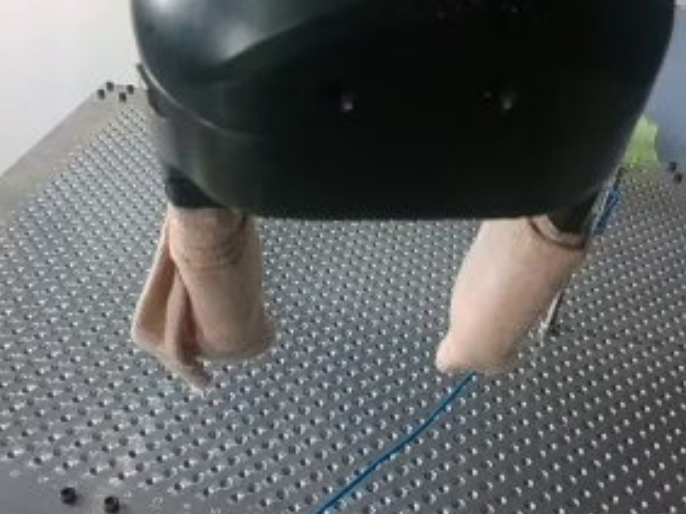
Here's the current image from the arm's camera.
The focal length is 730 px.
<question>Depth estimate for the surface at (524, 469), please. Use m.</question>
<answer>About 0.539 m.</answer>
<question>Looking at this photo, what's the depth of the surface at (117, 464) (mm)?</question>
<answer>About 504 mm.</answer>
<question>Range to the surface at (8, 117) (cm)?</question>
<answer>About 161.1 cm.</answer>
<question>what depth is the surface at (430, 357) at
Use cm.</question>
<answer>About 63.0 cm.</answer>
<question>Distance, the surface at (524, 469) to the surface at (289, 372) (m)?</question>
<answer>About 0.196 m.</answer>
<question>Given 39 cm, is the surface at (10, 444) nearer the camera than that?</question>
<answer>No.</answer>
